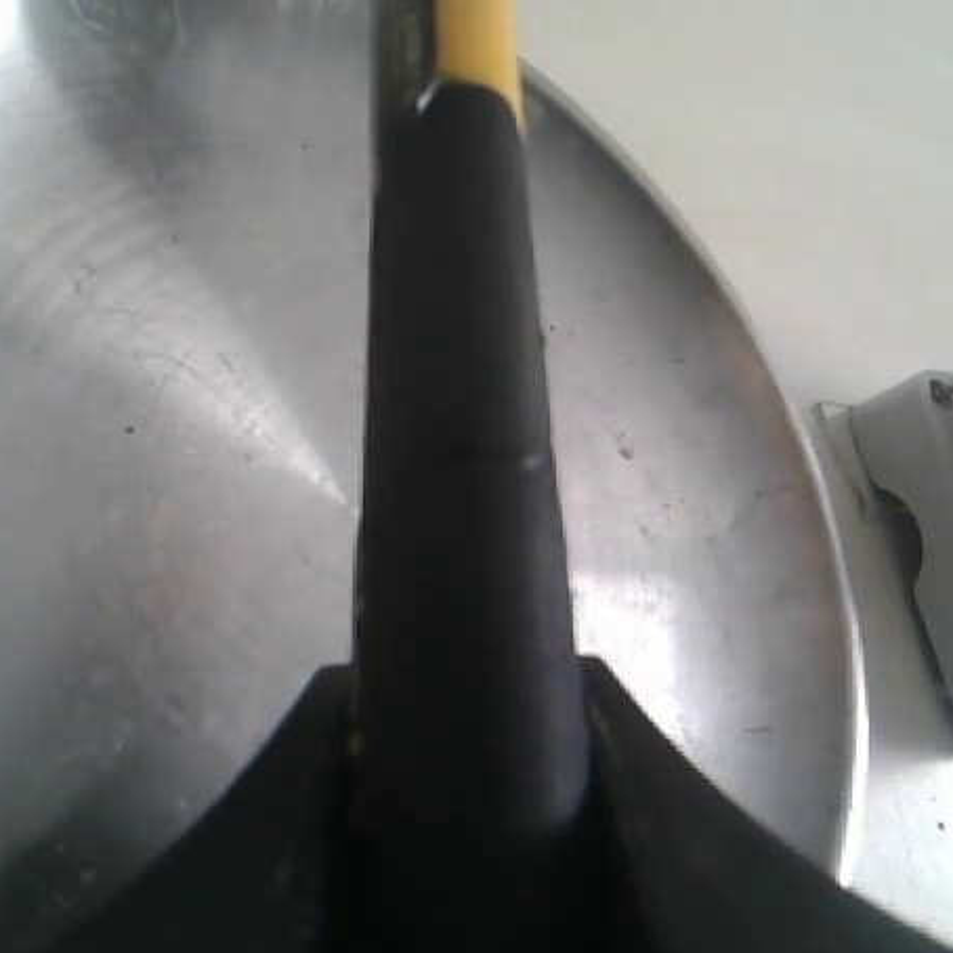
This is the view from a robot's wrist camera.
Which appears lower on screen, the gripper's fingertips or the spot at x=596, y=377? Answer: The gripper's fingertips are lower in the image.
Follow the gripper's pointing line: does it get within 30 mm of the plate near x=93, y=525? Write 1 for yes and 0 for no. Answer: 0
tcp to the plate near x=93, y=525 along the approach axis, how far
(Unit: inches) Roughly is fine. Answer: The forward offset of the plate near x=93, y=525 from the gripper's fingertips along the gripper's axis is 1 in.
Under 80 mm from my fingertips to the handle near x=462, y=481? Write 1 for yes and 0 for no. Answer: 1
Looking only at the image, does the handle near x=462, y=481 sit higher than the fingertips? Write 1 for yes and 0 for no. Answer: 1.
